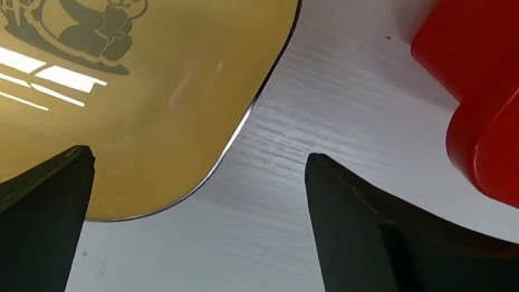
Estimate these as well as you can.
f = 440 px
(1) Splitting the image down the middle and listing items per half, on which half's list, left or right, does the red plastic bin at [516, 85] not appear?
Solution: Left.
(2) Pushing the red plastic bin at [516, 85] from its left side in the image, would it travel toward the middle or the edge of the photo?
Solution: The edge.
